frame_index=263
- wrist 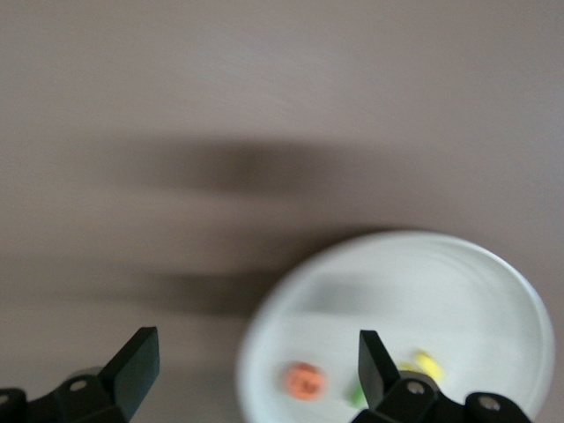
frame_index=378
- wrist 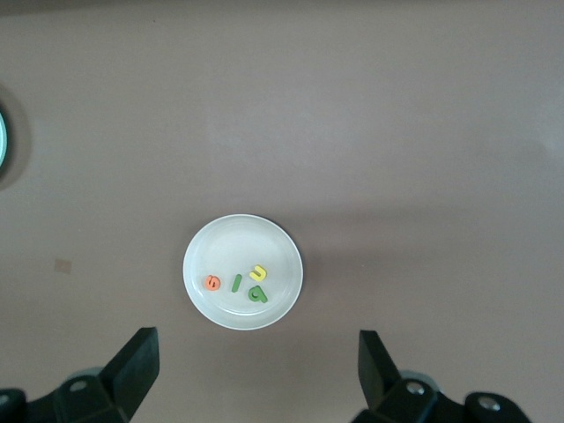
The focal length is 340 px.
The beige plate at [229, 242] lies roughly 0.423 m from the fingertips.
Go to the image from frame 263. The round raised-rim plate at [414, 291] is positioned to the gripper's right.
